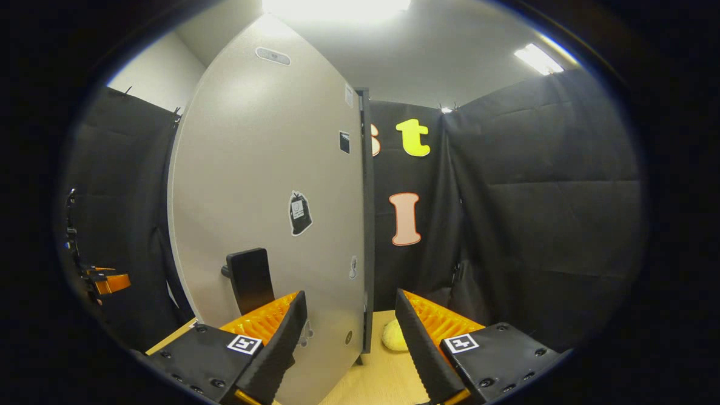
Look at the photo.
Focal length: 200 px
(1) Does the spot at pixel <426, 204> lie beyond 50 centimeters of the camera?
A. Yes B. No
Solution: A. Yes
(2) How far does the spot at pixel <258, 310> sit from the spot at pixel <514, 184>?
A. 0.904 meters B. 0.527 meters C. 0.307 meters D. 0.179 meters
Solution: A. 0.904 meters
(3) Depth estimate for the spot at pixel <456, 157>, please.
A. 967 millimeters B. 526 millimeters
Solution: A. 967 millimeters
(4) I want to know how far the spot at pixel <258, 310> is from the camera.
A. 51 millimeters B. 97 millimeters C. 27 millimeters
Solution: B. 97 millimeters
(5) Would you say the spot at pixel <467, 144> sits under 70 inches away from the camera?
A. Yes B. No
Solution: A. Yes
